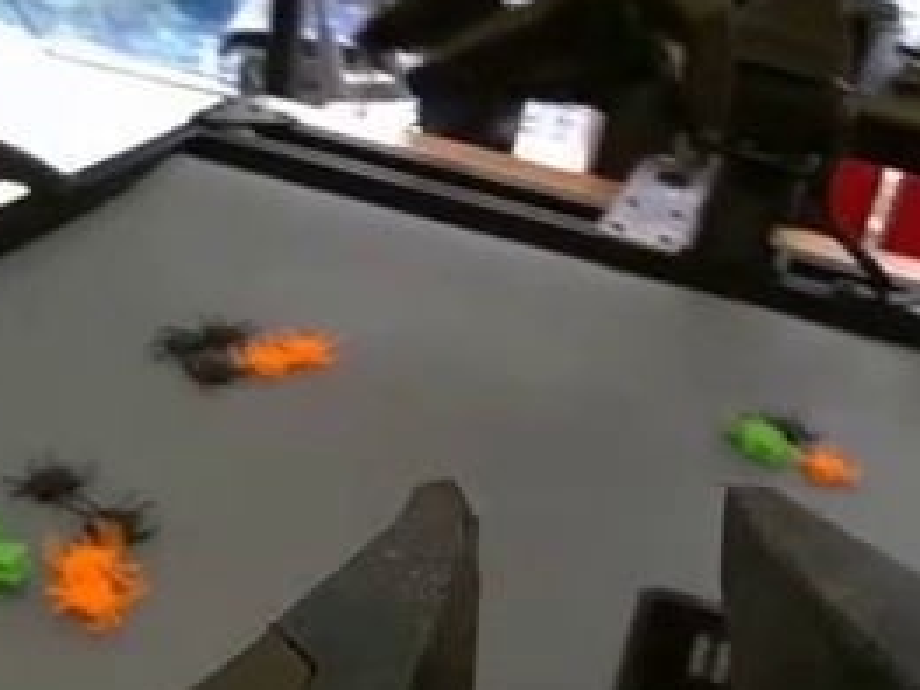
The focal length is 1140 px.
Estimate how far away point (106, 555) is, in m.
0.392
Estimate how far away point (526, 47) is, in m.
0.419
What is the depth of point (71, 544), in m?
0.396
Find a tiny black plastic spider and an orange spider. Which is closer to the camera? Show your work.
Tiny black plastic spider: at (50, 485), depth ≈ 42.4 cm
Orange spider: at (96, 579), depth ≈ 38.0 cm
Comparison: 38.0 < 42.4
Closer: orange spider
